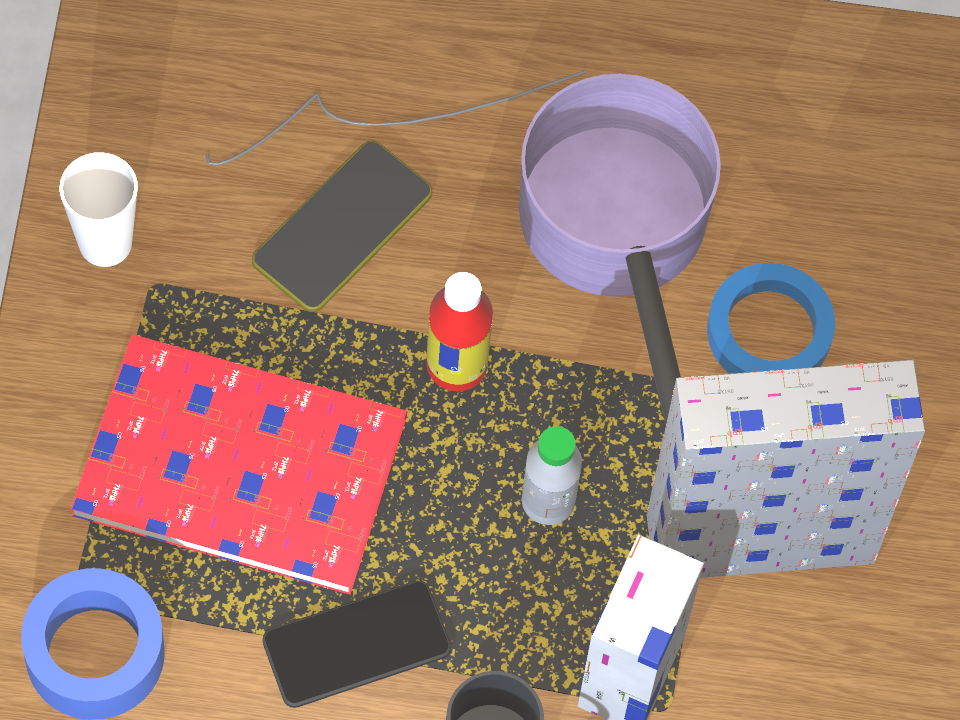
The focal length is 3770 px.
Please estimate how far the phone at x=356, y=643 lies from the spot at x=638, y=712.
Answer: 0.24 m
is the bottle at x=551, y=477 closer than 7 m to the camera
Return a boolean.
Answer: True
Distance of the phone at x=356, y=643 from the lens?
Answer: 3.11 m
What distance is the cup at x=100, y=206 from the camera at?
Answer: 3.25 m
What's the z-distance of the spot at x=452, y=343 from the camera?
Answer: 3.13 m
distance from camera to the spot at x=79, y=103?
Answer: 3.32 m
